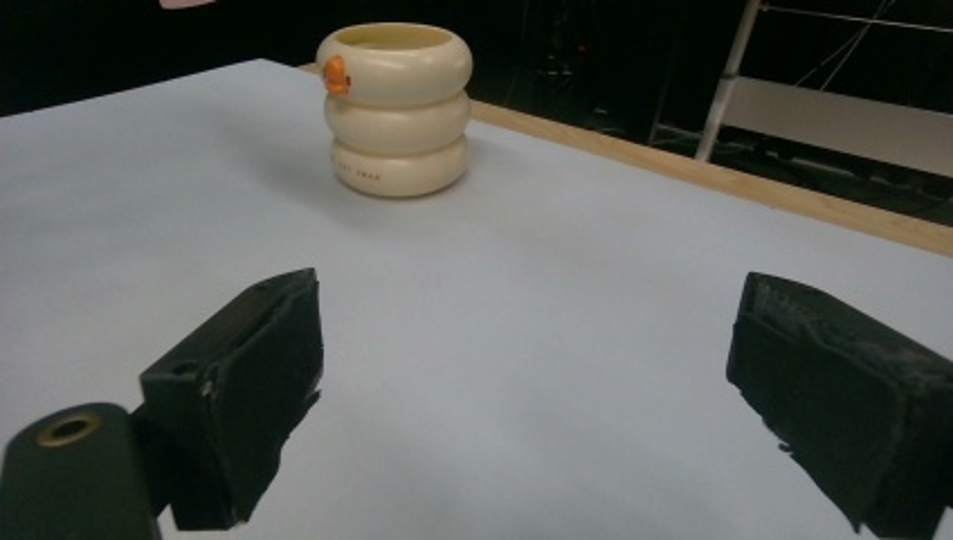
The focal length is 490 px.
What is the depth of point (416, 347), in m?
0.236
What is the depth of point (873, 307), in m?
0.270
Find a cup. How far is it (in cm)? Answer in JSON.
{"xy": [394, 106], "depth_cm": 30.5}
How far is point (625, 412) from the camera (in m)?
0.210
